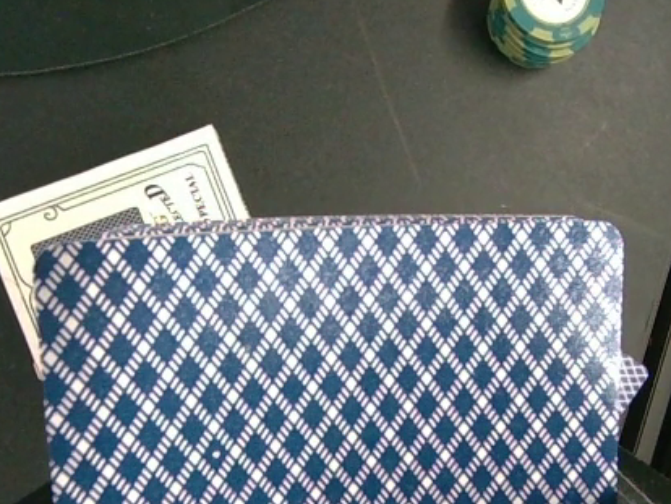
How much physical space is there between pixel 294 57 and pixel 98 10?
77 millimetres

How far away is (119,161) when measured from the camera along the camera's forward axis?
0.749 ft

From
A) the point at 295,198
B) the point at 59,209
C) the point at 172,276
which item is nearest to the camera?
the point at 172,276

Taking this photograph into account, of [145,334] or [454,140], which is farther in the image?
[454,140]

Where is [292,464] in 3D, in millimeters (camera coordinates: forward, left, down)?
(67, 4, 22)

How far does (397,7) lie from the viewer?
0.830 feet

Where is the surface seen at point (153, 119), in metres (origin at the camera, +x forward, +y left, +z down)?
(0.247, 0.070, -0.051)

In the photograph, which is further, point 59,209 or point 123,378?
point 59,209

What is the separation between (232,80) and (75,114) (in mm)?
61

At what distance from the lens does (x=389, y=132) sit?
0.830 ft

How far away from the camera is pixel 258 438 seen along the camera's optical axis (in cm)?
6.7

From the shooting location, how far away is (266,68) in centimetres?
25.0

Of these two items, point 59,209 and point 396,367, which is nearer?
point 396,367

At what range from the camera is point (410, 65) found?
9.98 inches

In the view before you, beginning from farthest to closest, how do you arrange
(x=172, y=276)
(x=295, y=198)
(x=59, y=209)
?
(x=295, y=198), (x=59, y=209), (x=172, y=276)

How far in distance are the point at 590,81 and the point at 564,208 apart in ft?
0.176

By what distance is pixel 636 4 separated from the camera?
26.0 cm

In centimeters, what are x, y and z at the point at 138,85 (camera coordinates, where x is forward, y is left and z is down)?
(24.7, 7.6, -6.4)

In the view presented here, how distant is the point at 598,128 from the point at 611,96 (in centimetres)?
1.5

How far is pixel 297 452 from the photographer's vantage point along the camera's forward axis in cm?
6.7

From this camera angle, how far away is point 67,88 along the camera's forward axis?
24.5 cm

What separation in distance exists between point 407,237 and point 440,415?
20 millimetres
